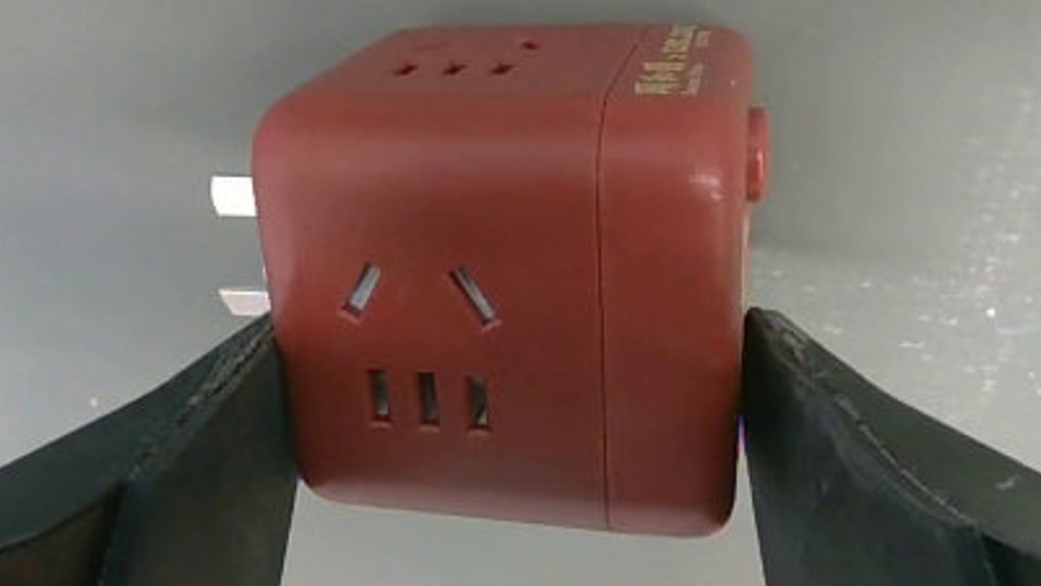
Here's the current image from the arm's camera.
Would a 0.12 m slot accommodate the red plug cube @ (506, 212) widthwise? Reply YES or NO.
YES
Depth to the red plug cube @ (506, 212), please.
I'd say 0.113 m.
